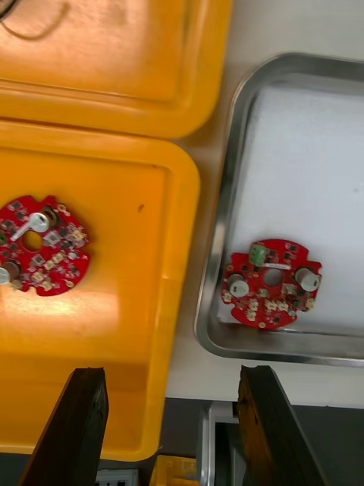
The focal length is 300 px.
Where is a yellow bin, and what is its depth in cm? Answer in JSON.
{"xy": [143, 61], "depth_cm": 21.3}
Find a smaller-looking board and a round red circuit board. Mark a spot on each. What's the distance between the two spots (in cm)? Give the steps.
Smaller-looking board: pixel (272, 284), depth ≈ 27.8 cm
Round red circuit board: pixel (60, 260), depth ≈ 25.8 cm
Offset across the image ≈ 19.2 cm
Depth offset = 27.8 − 25.8 = 2.0 cm
Straight-line distance = √(offset across the image² + depth offset²) = √(19.2² + 2.0²) = 19.3 cm
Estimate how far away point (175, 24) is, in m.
0.204
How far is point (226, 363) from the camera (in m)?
0.334
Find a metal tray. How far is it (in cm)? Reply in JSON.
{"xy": [314, 117], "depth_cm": 22.9}
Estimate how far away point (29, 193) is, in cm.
24.9
